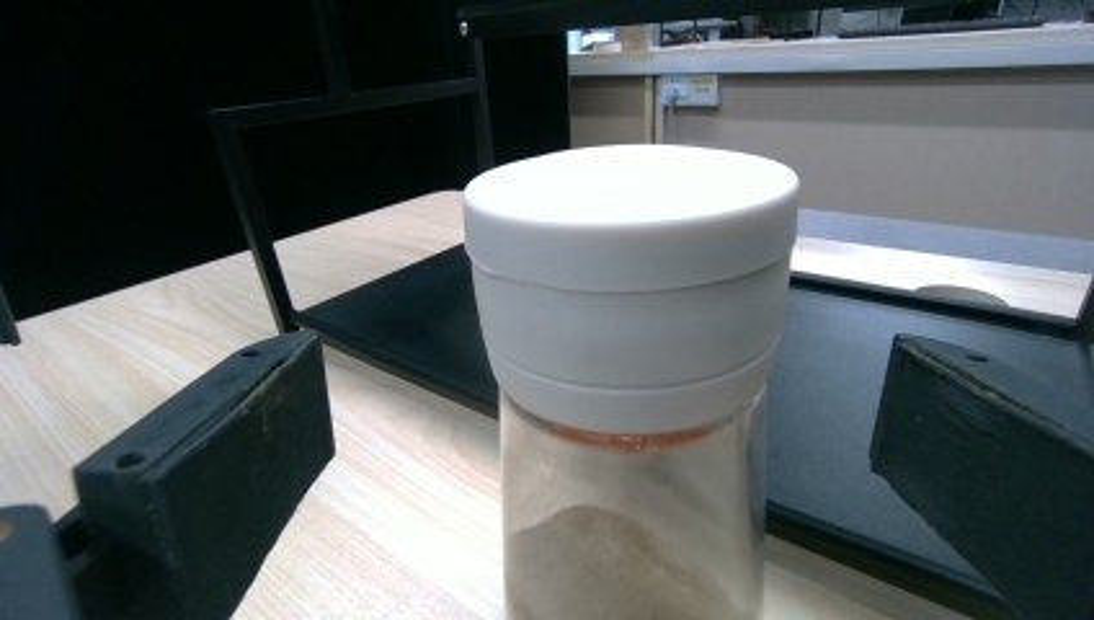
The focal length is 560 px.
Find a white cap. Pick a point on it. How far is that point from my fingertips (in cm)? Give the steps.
Where the fingertips would meet: pixel (591, 343), depth ~ 11.2 cm
White cap: pixel (633, 238), depth ~ 8.0 cm
Forward = object depth - fingertip depth = 8.0 - 11.2 = -3.2 cm
Right of the fingertips ~ 0.3 cm
Down from the fingertips ~ -1.7 cm
Distance = sqrt(forward**2 + right**2 + down**2) = sqrt((-3.2)**2 + 0.3**2 + (-1.7)**2) = 3.6 cm
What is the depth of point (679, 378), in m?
0.090
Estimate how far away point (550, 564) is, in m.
0.116
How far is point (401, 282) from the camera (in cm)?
39.0
